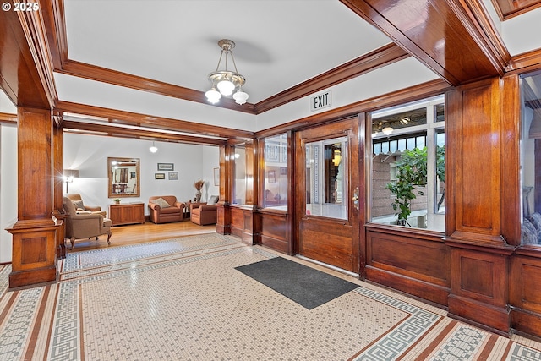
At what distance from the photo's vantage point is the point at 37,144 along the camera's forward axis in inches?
128

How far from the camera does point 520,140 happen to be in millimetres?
2260

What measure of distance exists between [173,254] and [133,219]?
4265 millimetres

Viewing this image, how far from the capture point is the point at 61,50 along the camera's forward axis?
3012 millimetres

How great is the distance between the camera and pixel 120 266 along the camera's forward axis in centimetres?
404

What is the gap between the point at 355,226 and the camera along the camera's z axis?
358 centimetres

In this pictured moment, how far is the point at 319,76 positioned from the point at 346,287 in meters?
2.94

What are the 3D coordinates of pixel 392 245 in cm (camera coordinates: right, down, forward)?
(146, 78, 313)

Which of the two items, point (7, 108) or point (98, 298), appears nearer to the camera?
point (98, 298)

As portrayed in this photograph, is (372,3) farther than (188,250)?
No

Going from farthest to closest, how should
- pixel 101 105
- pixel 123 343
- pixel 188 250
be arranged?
pixel 188 250, pixel 101 105, pixel 123 343

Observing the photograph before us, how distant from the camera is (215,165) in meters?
9.41

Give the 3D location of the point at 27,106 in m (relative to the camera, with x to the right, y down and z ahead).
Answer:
(-3.00, -0.91, 3.22)

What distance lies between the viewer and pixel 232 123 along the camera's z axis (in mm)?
5145

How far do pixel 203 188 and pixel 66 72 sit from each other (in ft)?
22.1

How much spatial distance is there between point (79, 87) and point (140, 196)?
5.82 m

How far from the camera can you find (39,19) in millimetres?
2139

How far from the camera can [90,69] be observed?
11.7 ft

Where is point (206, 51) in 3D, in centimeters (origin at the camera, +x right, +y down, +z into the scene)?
(-77, -156, 317)

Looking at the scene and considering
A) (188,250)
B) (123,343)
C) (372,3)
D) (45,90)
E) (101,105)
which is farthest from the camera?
(188,250)

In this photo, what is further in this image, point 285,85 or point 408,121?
point 285,85

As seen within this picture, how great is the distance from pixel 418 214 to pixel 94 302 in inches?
148

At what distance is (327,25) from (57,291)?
4.27 metres
